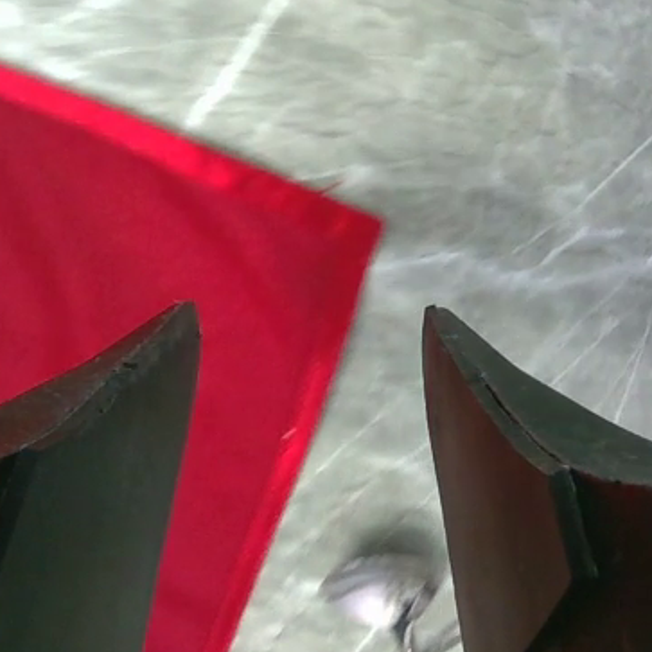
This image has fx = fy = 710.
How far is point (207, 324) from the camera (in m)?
0.204
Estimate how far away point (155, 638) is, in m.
0.250
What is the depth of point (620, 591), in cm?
5.4
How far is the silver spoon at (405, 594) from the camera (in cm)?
21.9
